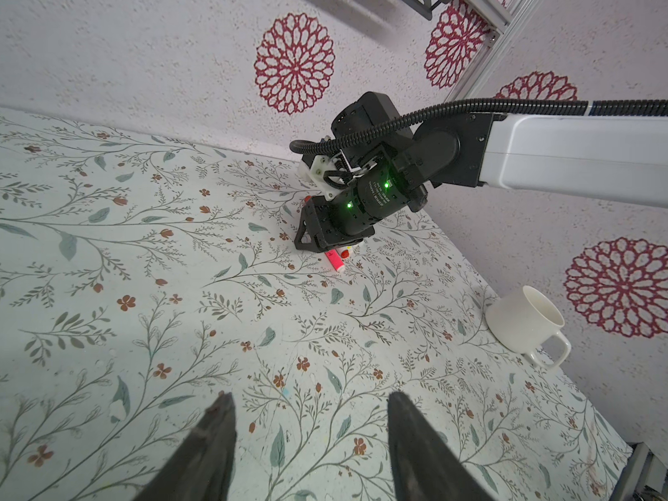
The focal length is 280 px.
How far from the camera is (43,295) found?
0.243 meters

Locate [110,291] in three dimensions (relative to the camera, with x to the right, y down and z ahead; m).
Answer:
(-0.230, 0.039, 0.274)

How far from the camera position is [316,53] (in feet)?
1.803

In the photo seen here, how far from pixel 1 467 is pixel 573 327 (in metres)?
0.847

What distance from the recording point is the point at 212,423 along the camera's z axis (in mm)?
79

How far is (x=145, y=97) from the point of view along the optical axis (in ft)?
1.530

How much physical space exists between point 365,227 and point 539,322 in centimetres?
36.5

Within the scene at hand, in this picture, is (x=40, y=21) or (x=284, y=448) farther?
(x=40, y=21)

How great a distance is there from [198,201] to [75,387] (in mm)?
269

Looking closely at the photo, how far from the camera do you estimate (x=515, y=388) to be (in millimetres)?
482

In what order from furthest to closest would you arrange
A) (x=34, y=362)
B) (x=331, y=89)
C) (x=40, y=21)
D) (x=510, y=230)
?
(x=510, y=230)
(x=331, y=89)
(x=40, y=21)
(x=34, y=362)

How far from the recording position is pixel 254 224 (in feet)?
1.451

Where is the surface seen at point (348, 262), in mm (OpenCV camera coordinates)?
(23, 19, 493)

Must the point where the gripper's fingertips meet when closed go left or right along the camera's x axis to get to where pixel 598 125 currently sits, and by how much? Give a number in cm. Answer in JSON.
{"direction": "right", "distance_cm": 19.8}

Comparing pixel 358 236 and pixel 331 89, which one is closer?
pixel 358 236

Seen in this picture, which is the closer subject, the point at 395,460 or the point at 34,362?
the point at 395,460

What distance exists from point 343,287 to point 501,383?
0.295 metres

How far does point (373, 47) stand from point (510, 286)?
0.601 metres

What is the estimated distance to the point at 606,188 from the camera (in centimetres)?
22.5

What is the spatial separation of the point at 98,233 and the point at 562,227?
0.825m

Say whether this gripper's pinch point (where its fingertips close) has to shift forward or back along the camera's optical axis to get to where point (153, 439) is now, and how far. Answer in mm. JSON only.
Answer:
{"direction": "forward", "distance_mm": 124}

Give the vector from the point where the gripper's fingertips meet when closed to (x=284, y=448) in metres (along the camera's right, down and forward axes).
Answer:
(-0.039, 0.123, 0.167)

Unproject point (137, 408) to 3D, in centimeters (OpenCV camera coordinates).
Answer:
(-16.5, 12.4, 22.6)

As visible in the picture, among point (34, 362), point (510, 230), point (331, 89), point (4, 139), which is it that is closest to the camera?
point (34, 362)

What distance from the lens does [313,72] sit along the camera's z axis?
57.6 centimetres

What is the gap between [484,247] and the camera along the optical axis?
2.474 feet

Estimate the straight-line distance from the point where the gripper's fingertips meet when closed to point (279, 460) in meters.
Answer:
0.208
